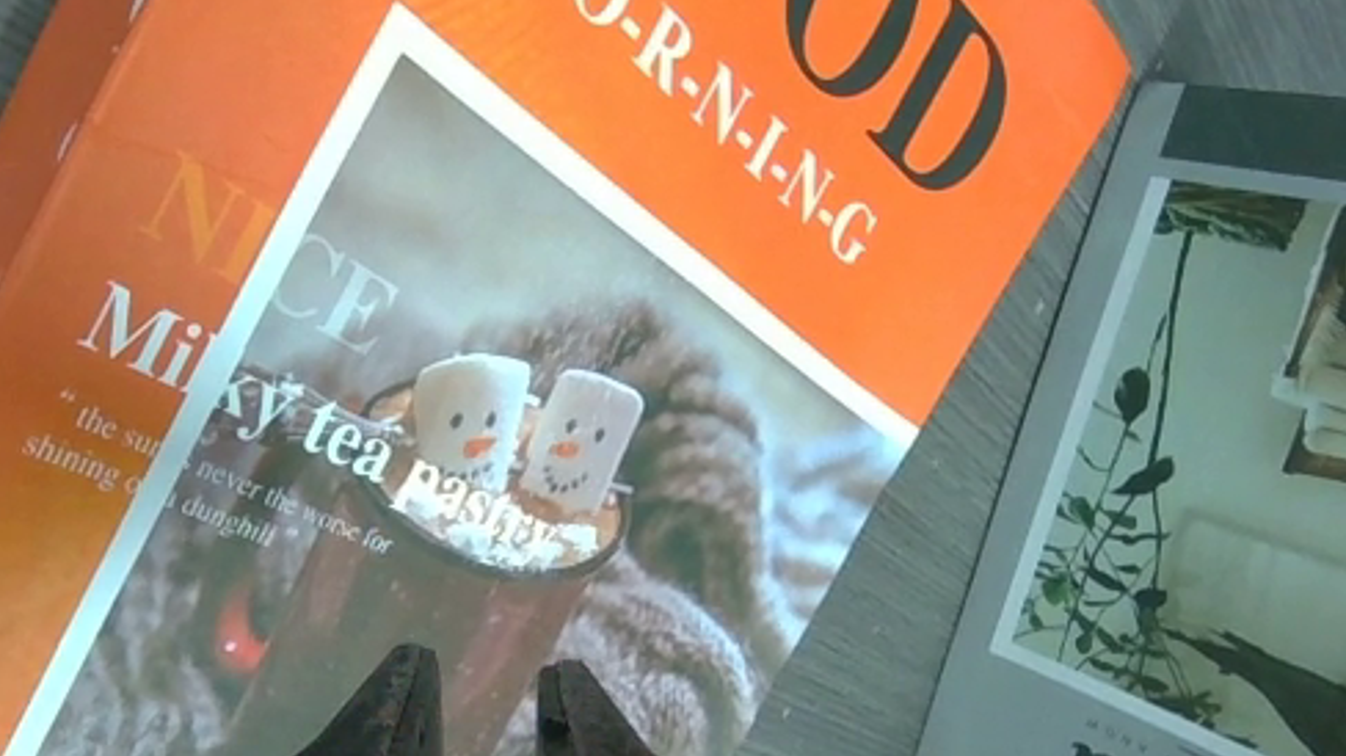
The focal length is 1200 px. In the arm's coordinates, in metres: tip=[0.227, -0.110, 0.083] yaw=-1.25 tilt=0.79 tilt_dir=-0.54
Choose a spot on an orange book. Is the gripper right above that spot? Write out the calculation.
Orange book: pixel (522, 177)
Spot straight below the gripper: (317, 565)
Error right in the picture ≈ 0.037 m
Error up in the picture ≈ 0.054 m
Picture right, in the arm's axes = (cos(yaw), sin(yaw)) = (cos(-1.25), sin(-1.25)) = (0.315, -0.949)
Picture up, in the arm's axes = (-sin(yaw), cos(yaw)) = (0.949, 0.315)
Move = error right * picture right + error up * picture up = 0.037 * (0.315, -0.949) + 0.054 * (0.949, 0.315) = (0.063, -0.018) m
Goal = tip + move = (0.227, -0.110) + (0.063, -0.018) = (0.290, -0.128) m
Length of the move = sqrt(0.063^2 + (-0.018)^2) = 0.066 m
Lined up (within 0.02 m)? 0.066 >= 0.02, so no
